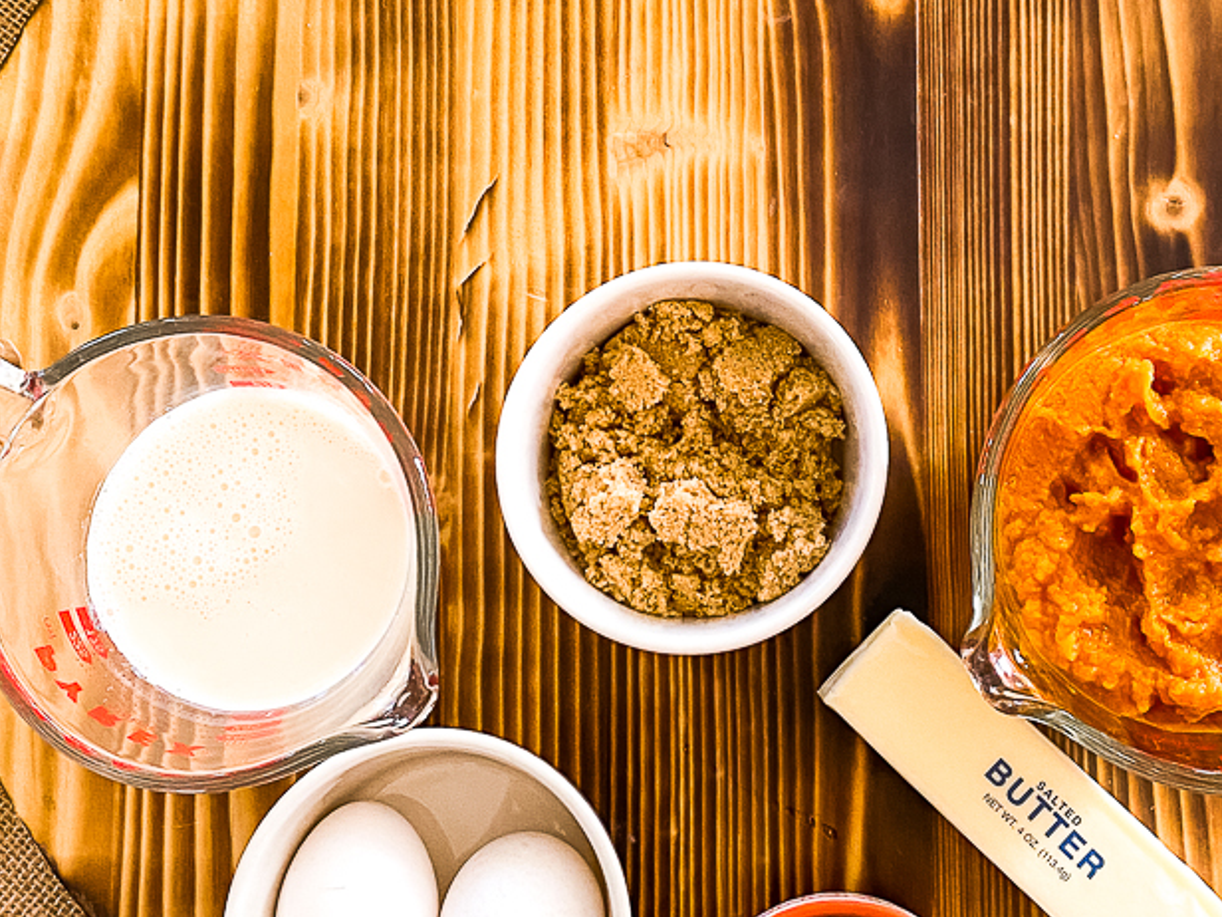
### Is distance camera to the white ramekin at pixel column 570, row 358 smaller than 8 in? Yes or no?
no

### From the camera, how far is point column 207, row 469? A rough figure will do.
around 19 in

### What's the z-distance of the glass measuring cup at pixel column 52, row 524 from the camera? A rough figure will do.
around 19 in

### Give the depth of the butter wrapper at pixel column 1034, row 812 relative to the camera. A rough figure will do.
around 19 in

### Let me check the distance from the white egg at pixel column 356, row 916 to the white ramekin at pixel column 570, row 358. A rough figure will do.
around 6 in

